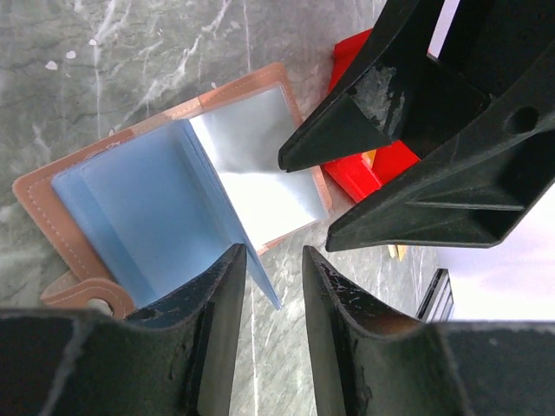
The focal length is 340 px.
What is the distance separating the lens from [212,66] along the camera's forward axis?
0.709 feet

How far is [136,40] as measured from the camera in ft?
0.577

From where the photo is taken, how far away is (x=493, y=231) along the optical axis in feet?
0.490

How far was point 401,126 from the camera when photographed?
18.8cm

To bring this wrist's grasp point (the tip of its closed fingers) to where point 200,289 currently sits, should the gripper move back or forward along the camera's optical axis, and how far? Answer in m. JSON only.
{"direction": "back", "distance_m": 0.045}

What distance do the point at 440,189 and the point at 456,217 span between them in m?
0.027

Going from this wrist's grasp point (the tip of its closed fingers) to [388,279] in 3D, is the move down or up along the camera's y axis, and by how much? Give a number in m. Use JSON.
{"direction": "down", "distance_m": 0.067}

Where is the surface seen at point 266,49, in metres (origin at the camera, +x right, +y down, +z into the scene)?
(-0.008, -0.124, 0.261)

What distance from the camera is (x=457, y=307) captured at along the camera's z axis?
68.7 cm

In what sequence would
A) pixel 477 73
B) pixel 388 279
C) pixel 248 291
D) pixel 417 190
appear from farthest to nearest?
pixel 388 279, pixel 248 291, pixel 477 73, pixel 417 190

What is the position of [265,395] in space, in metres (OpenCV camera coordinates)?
(-0.008, 0.130, 0.236)

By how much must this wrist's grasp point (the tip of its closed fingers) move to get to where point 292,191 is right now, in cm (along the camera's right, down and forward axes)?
(0.8, -3.0, 5.1)

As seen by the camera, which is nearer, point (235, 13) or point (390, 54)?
point (390, 54)

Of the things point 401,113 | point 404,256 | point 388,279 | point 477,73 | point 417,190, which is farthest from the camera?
point 404,256

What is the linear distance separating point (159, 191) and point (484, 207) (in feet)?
0.461

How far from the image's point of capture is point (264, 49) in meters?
0.259

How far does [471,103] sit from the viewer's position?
154 mm

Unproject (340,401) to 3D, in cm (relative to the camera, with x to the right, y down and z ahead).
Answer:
(1.5, 4.5, 7.8)

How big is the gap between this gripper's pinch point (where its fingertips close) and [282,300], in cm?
11.8

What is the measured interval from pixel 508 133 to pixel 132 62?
17.1 centimetres

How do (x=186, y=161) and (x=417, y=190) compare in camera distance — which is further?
(x=186, y=161)

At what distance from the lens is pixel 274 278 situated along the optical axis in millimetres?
251

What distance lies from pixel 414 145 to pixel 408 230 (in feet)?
0.207

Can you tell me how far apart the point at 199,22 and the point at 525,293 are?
0.679m

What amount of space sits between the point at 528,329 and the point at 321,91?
0.315m

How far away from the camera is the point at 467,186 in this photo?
0.449ft

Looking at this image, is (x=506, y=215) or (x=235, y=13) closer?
(x=506, y=215)
